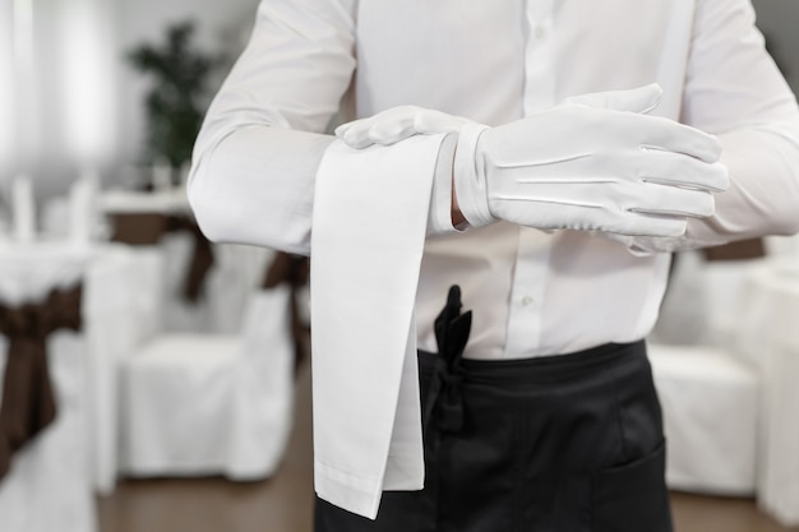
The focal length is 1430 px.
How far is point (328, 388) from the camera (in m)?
1.341
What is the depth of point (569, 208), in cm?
125.0
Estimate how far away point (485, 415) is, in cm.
158.0
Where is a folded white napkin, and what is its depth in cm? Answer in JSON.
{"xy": [369, 319], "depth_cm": 131.7}
